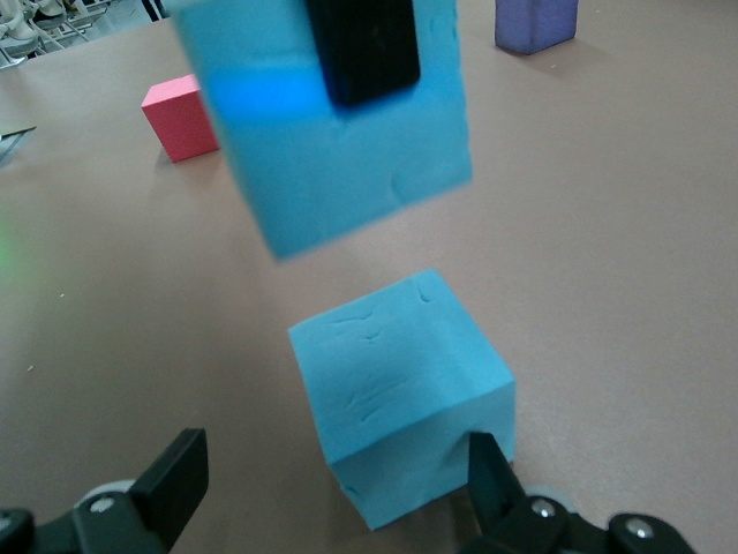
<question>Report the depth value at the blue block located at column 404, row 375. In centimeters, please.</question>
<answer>14.3 cm</answer>
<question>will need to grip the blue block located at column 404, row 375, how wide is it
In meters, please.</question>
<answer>0.061 m</answer>
